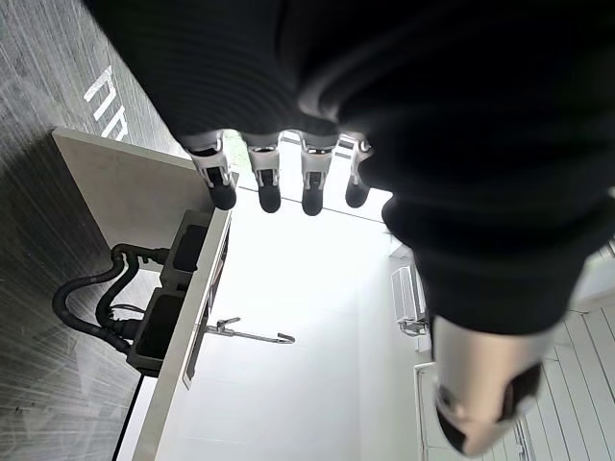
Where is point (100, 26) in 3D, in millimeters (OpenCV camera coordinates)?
(-48, -50, 66)

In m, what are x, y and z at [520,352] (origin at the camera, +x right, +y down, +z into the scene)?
(0.046, 0.023, 0.066)

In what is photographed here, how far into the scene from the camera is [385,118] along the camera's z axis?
63mm

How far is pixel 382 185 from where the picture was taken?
0.071 metres

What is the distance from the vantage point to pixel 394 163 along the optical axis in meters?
0.064

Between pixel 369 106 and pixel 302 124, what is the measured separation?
3.3 centimetres

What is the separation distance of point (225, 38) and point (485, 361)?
9.2 centimetres

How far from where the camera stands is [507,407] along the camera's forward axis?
0.244 feet

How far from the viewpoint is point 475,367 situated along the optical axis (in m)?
0.072

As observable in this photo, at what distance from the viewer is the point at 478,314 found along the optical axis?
2.54 inches

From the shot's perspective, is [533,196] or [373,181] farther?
[373,181]

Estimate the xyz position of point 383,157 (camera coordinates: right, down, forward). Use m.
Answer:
(0.016, -0.020, 0.066)

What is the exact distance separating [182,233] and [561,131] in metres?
1.141

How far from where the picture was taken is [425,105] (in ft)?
0.180

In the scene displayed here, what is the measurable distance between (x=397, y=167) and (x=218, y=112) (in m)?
0.056

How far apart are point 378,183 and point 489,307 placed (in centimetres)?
3.7

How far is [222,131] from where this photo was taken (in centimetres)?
10.8

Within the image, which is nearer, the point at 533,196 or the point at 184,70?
the point at 533,196

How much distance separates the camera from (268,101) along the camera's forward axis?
81 mm
